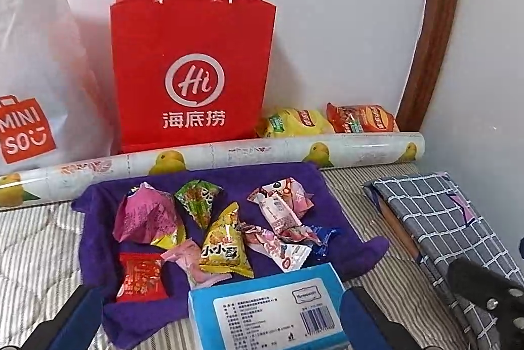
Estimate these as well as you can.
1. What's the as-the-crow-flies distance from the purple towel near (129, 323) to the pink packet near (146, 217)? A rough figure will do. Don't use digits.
Twelve centimetres
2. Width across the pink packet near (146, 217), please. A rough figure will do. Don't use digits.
Seven centimetres
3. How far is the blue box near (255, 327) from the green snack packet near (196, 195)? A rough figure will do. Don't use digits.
Twenty centimetres
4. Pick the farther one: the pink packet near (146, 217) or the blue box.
The pink packet
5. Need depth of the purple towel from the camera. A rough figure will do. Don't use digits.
Twenty-nine centimetres
